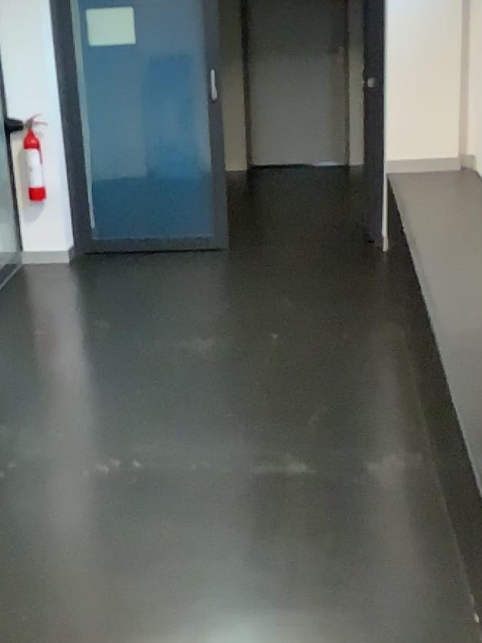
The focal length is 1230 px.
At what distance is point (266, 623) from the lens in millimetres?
3286

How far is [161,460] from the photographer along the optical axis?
4.63 meters

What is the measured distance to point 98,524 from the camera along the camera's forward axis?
404cm

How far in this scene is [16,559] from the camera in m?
3.78

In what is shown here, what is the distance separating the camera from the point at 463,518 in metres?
3.89
